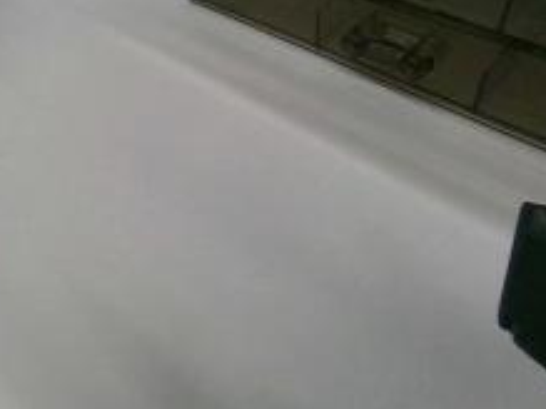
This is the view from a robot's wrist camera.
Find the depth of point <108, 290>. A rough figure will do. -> About 18 centimetres from the camera.
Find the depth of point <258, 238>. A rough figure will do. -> About 19 centimetres from the camera.
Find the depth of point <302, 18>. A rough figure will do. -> About 24 centimetres from the camera.
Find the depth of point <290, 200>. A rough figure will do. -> About 20 centimetres from the camera.
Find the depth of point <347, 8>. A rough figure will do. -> About 22 centimetres from the camera.
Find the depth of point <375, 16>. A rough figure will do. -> About 21 centimetres from the camera.
